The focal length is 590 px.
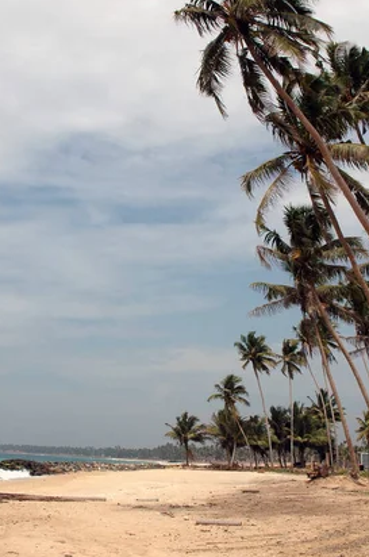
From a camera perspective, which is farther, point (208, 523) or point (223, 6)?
point (223, 6)

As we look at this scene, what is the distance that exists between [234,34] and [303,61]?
9.40 feet

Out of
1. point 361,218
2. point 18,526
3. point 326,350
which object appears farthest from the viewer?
point 326,350

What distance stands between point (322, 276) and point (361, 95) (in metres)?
10.9

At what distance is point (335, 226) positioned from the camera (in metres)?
20.1

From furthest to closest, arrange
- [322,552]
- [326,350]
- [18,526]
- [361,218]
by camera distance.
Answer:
1. [326,350]
2. [361,218]
3. [18,526]
4. [322,552]

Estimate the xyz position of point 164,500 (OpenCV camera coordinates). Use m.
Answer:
(-0.70, 7.74, 20.42)

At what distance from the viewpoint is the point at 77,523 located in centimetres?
1268

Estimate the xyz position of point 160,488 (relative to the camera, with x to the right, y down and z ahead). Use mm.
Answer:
(-1104, 9611, 26839)

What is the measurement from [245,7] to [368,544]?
13295mm

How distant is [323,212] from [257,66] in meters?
8.01

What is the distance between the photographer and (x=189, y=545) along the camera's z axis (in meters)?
10.8

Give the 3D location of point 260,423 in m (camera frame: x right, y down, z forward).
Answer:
(9.86, 18.91, 76.23)

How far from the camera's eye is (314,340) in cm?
3765

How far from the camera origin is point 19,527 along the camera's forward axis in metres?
11.5

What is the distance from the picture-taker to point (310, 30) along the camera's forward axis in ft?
55.8

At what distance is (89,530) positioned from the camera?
38.7 ft

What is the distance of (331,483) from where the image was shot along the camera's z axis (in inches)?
1028

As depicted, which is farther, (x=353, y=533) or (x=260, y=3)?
(x=260, y=3)

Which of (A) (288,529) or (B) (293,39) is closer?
(A) (288,529)

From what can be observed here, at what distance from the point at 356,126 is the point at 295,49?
248 inches

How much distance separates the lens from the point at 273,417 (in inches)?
2898

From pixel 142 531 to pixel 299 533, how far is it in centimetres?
322
